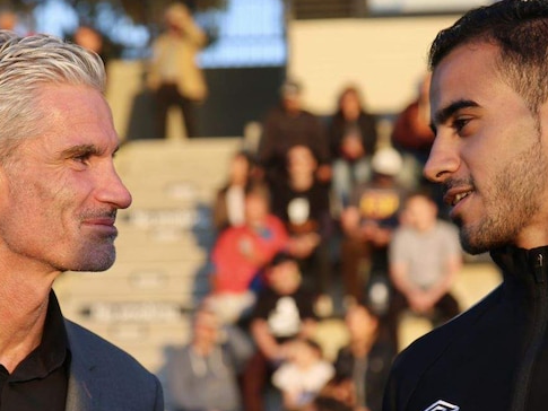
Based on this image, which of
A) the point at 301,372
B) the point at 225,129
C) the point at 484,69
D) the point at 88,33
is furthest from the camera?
the point at 225,129

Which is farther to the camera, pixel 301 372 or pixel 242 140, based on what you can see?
pixel 242 140

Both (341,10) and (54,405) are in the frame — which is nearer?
(54,405)

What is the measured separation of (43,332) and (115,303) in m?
9.44

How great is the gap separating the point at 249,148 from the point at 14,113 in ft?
36.5

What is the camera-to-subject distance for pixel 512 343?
2908 millimetres

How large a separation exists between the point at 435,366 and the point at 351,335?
6.66 m

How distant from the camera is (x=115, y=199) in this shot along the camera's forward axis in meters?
3.16

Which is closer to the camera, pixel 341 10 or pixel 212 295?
pixel 212 295

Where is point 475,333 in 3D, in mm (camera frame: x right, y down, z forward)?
(469, 299, 3030)

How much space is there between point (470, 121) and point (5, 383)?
1.25 meters

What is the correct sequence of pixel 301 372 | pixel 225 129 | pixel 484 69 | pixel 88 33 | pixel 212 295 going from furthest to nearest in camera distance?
pixel 225 129
pixel 88 33
pixel 212 295
pixel 301 372
pixel 484 69

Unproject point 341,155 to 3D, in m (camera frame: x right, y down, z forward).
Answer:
(0.64, -0.48, 12.39)

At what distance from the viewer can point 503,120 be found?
296 cm

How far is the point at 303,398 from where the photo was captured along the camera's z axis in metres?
9.46

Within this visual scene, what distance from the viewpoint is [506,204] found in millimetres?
2946

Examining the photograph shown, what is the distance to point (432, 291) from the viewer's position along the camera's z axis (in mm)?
10310

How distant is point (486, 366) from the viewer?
9.60 ft

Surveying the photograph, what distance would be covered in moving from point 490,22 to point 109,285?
10301mm

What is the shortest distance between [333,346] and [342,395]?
7.60 feet

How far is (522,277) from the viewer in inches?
117

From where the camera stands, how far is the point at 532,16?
3.05 meters

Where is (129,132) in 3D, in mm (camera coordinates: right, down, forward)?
(-1922, -968, 17391)
